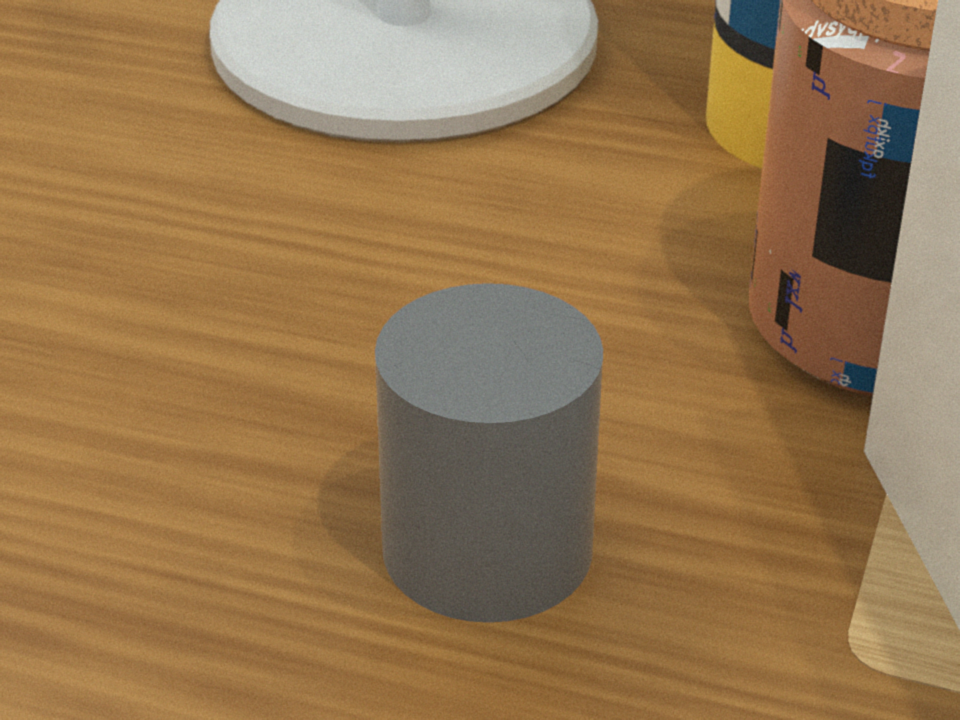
lens-to-spot at pixel (246, 3) distance: 75.8 cm
true distance the cylinder at (488, 449) to the spot at pixel (612, 403): 11.6 cm
camera depth of the cylinder at (488, 449): 47.6 cm
the spot at pixel (612, 403) depth (from camera): 58.5 cm
the spot at pixel (141, 476) distance to camera: 55.8 cm
the spot at pixel (590, 427) depth (from camera): 49.2 cm
